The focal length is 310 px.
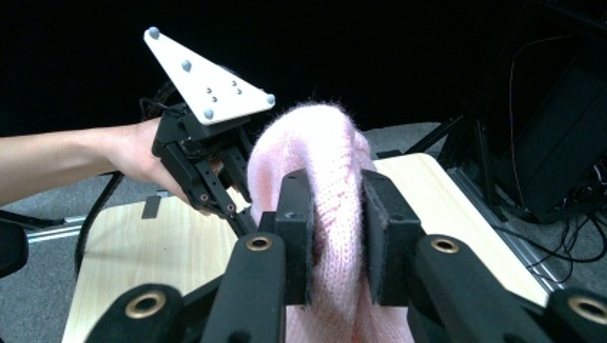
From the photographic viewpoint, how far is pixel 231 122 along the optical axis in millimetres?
227

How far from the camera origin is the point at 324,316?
0.085 metres

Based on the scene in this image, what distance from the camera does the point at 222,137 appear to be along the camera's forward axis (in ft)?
0.849

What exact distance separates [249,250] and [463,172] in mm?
1709

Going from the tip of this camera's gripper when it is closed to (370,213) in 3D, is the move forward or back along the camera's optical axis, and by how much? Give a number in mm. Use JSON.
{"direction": "back", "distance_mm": 27}

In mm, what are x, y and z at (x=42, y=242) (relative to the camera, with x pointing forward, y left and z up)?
(1225, 1035, -282)

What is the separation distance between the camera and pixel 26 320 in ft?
3.354

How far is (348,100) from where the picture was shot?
132.9cm

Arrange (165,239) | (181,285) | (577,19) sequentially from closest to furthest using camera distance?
(181,285) → (165,239) → (577,19)

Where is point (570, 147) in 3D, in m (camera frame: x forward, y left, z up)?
(1.112, -0.963, 0.085)

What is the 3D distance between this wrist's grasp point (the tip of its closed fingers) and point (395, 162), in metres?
0.517

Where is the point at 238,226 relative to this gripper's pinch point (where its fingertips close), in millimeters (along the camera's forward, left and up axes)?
(140, 61, -38)

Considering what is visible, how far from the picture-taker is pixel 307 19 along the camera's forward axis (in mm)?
1056

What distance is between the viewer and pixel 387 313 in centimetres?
8.6

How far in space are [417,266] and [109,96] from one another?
123.6 cm

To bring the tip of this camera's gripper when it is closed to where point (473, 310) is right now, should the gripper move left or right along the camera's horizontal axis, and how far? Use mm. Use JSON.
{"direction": "right", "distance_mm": 19}

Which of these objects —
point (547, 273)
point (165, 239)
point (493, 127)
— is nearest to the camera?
point (165, 239)

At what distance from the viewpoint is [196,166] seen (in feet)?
0.813

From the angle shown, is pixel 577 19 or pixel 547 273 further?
pixel 547 273

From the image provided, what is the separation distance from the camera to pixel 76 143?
0.289 m

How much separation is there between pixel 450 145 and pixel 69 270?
1.685 metres

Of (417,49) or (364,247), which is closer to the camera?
(364,247)

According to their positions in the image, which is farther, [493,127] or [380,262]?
[493,127]

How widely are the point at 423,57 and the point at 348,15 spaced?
39.8 cm

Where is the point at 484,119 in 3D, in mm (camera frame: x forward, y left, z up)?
(1366, -802, 230)

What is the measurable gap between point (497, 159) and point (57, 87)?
1.739 metres

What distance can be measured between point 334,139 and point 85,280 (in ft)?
1.503
